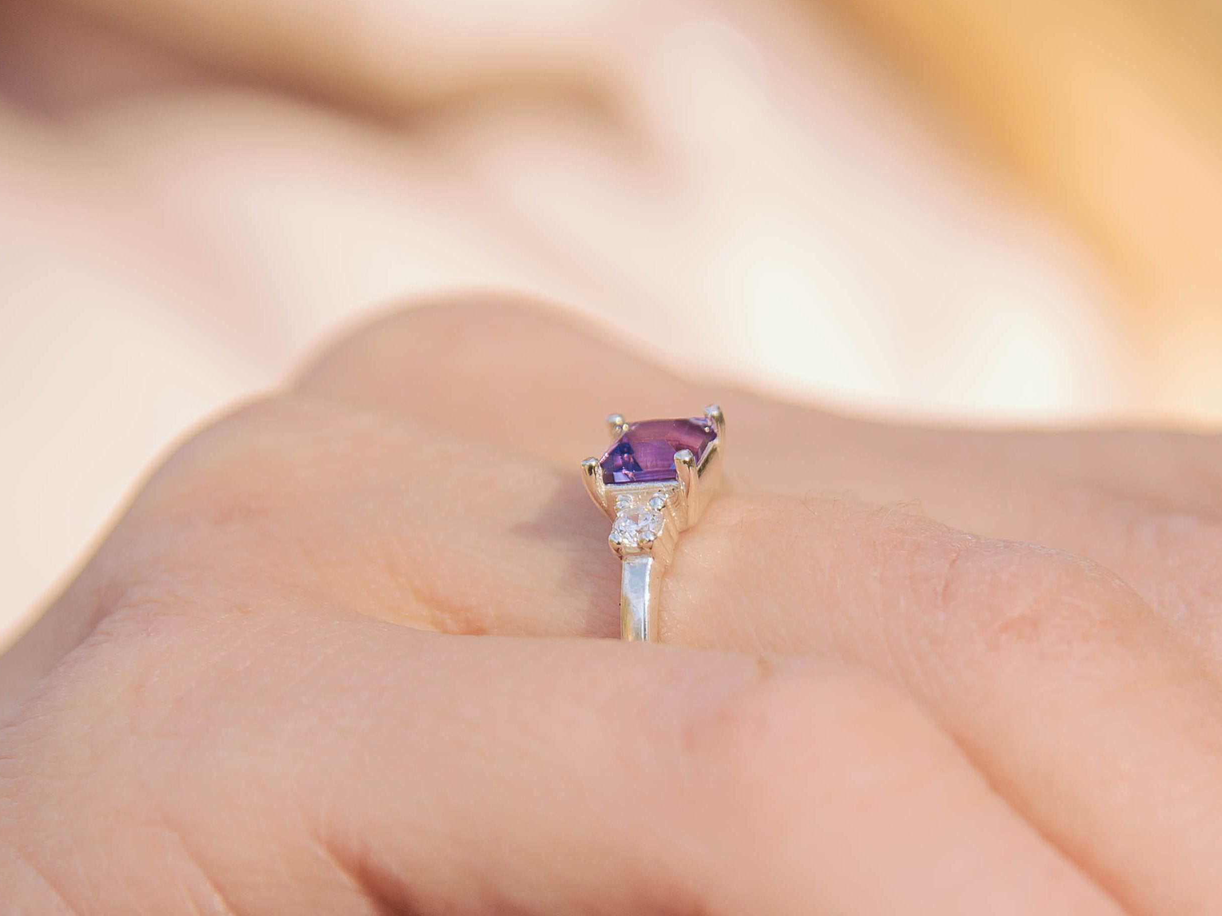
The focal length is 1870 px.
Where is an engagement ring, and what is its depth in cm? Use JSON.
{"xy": [653, 500], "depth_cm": 9.1}
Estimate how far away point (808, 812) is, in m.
0.073
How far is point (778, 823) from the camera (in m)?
0.073
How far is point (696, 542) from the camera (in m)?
0.094
